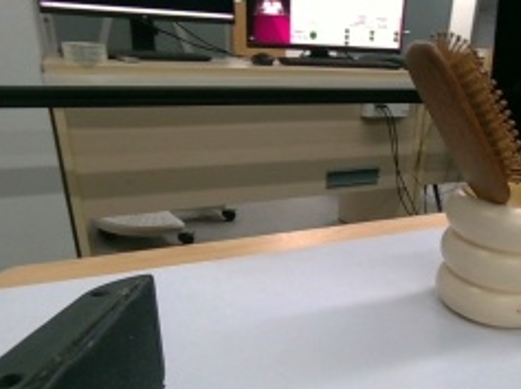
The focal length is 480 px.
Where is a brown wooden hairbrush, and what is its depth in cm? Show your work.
Pixel: (460, 93)
Endpoints: (432, 43), (509, 186)
Span in pixels = sqrt((509 - 432)^2 + (186 - 43)^2) = 162 px
Actual span: about 11.0 cm
Depth = focal length * actual span / span in pixels = 480 * 11.0 / 162 = 32.6 cm
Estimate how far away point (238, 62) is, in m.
1.519
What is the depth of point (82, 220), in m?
1.369
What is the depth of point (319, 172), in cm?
164.1
